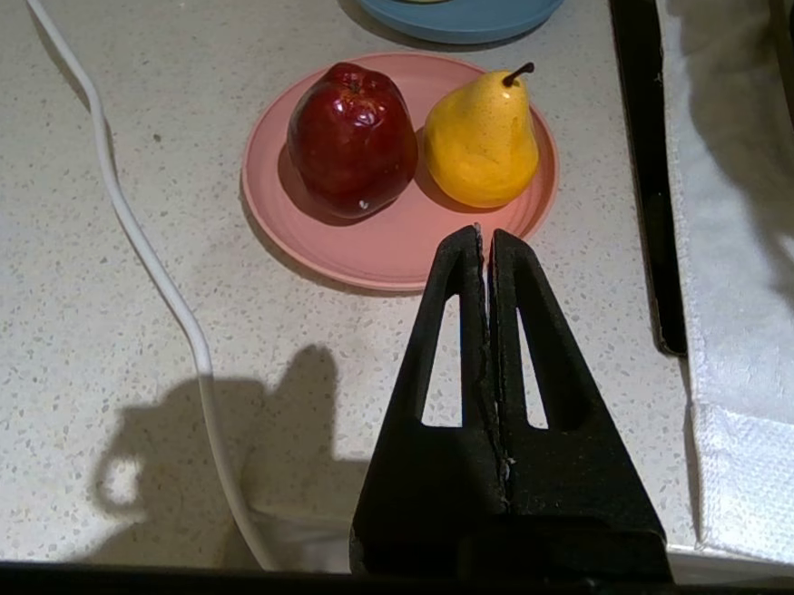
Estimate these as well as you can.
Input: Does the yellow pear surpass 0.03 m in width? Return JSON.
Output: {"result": true}
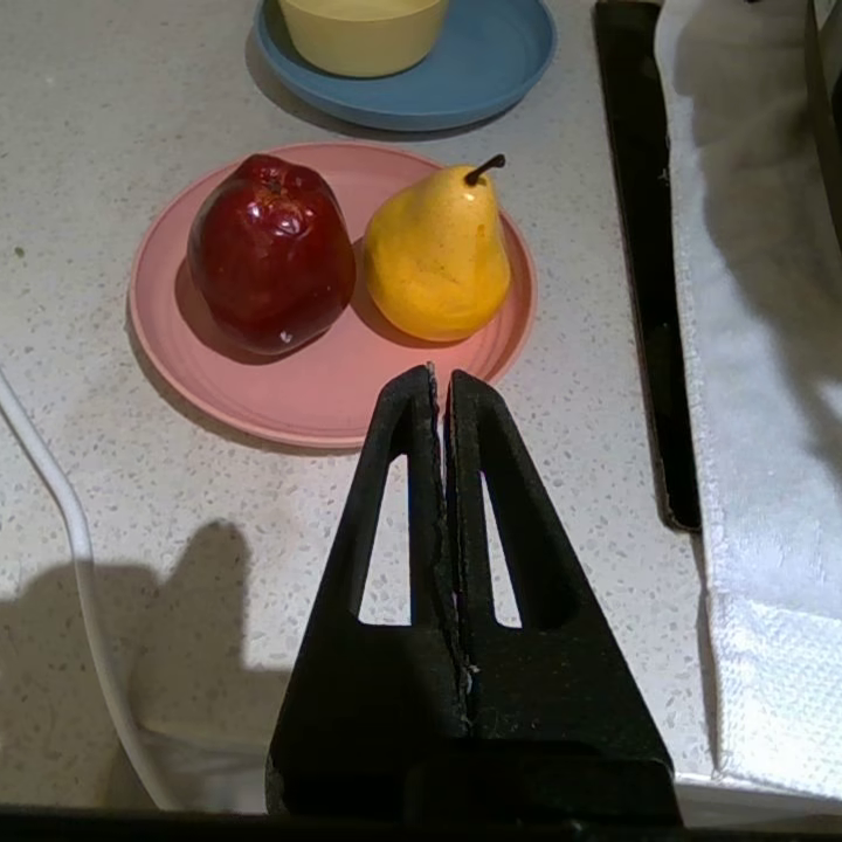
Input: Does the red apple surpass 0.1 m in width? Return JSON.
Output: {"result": false}
